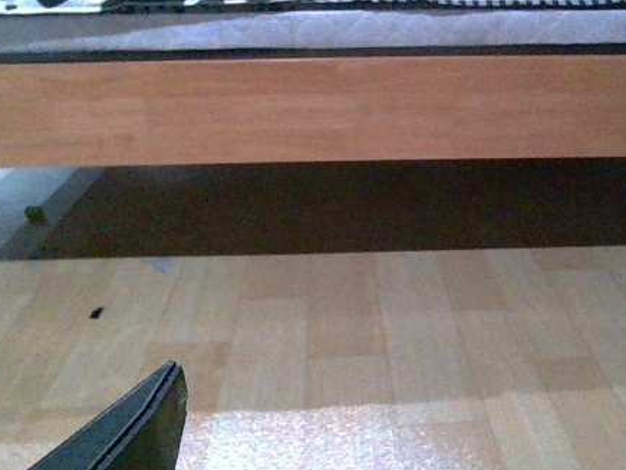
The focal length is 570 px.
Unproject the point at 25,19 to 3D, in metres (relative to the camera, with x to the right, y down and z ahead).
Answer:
(-0.427, -0.321, 0.905)

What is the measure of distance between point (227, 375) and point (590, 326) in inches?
23.72

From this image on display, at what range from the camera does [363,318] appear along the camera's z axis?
98.0 centimetres

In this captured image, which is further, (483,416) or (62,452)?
(483,416)

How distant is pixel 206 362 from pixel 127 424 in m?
0.853

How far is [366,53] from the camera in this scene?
906mm

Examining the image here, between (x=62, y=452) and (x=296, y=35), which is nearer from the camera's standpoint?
(x=62, y=452)

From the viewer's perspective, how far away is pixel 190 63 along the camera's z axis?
0.890 meters

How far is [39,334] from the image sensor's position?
986mm

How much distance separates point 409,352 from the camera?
90.0 centimetres

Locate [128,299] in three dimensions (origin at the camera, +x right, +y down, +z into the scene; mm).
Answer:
(-329, 117, 1058)

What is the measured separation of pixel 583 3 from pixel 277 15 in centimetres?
49.5

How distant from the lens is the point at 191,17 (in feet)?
2.938

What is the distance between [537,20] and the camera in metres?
0.884

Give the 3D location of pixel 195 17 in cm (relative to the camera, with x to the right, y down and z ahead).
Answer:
(-17.5, -32.8, 89.5)

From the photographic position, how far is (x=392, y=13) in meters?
0.877

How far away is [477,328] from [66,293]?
0.739m

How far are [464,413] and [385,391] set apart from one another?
0.391ft

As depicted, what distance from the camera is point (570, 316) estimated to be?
94.4 centimetres

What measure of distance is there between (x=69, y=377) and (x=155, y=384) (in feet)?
2.924
